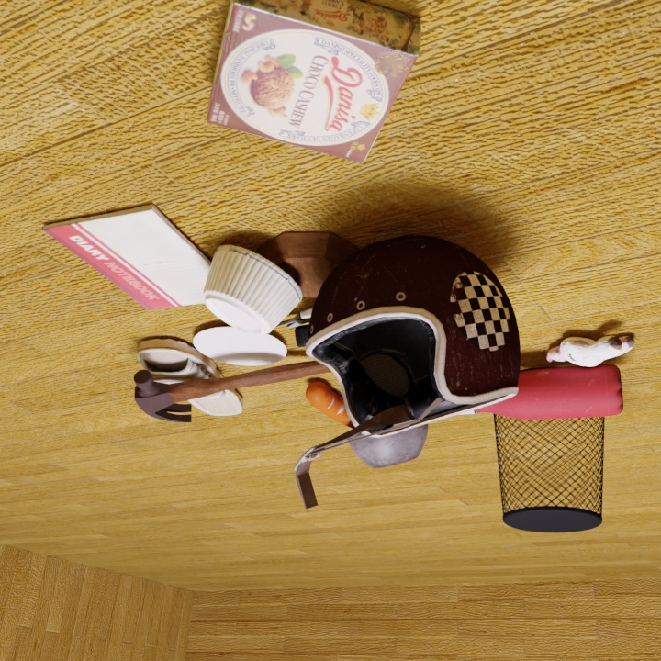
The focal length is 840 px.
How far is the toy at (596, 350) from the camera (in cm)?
114.7
